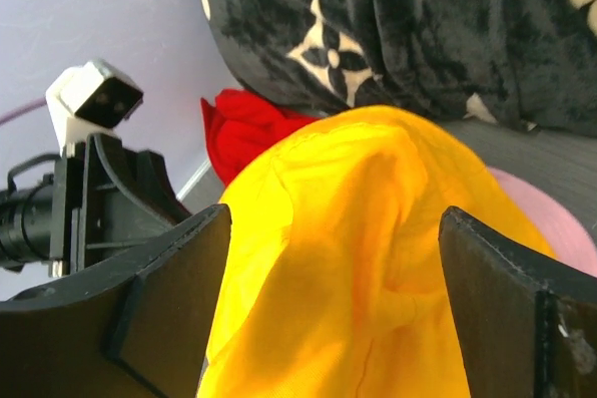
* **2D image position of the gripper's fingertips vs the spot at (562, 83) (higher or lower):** lower
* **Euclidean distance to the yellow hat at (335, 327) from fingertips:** 1.5in
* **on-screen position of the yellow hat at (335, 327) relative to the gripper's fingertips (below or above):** below
